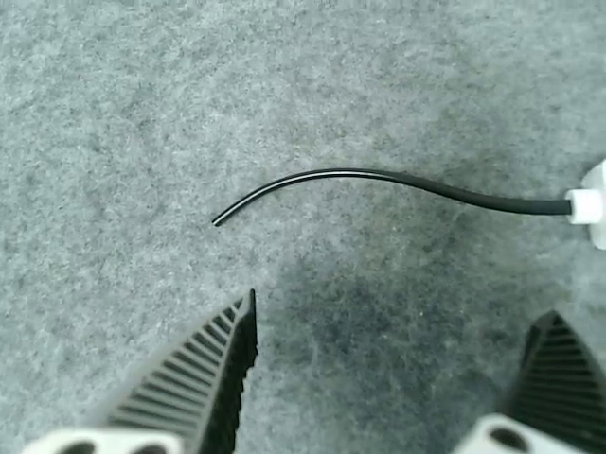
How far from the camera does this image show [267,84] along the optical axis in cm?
17.6

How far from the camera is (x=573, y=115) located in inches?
6.16

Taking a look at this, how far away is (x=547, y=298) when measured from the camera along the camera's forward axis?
0.140 metres

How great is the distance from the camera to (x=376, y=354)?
0.142 m

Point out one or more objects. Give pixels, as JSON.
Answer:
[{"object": "black cord", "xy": [379, 176]}]

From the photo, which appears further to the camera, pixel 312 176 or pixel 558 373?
pixel 312 176

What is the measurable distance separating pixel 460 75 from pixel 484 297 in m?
0.086

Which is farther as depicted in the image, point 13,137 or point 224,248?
point 13,137

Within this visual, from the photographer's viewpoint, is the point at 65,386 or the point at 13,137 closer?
the point at 65,386

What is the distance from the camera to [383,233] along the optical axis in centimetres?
15.3

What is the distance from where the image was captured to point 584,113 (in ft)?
0.512

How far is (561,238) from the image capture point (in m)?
0.145

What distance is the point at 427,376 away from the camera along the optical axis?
5.43 inches

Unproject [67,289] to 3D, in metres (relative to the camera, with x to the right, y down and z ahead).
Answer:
(-0.089, 0.023, 0.163)

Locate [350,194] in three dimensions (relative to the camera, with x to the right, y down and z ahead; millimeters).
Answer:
(19, -13, 159)

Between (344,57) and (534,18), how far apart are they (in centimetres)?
7.6

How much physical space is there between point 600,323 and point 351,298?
0.261ft

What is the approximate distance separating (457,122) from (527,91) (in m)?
0.029
